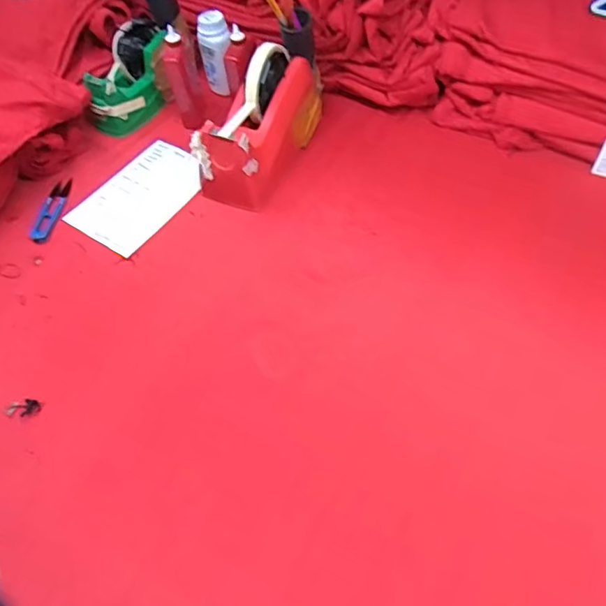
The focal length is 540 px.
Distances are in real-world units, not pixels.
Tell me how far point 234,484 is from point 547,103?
0.528 metres

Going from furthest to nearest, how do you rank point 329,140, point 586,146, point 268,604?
point 329,140 > point 586,146 > point 268,604

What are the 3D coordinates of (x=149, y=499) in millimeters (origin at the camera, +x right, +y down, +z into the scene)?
(-128, 165, 451)

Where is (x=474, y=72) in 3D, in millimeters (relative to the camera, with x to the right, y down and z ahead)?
(200, -268, 626)

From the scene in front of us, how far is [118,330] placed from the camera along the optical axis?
54.0 centimetres

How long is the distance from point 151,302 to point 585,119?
1.696 feet

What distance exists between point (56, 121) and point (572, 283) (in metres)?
0.614

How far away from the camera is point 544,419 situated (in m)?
0.494

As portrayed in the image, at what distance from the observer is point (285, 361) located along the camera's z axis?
521 mm

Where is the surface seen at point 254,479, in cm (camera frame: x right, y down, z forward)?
(-4.2, 15.2, 46.4)

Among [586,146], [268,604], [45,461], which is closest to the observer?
[268,604]

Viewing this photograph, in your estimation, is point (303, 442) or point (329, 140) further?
point (329, 140)

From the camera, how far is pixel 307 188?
0.636 m

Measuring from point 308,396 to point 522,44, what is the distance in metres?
0.449

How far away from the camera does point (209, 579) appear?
1.384 feet

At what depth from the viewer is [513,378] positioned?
518 mm

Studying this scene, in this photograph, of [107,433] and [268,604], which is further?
[107,433]

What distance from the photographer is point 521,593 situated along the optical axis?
1.296 ft

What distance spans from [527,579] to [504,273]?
0.296 metres

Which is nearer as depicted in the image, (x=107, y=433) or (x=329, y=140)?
(x=107, y=433)

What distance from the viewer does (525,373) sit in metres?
0.519

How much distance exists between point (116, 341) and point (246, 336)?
12.8 centimetres

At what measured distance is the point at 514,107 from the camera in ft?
2.065
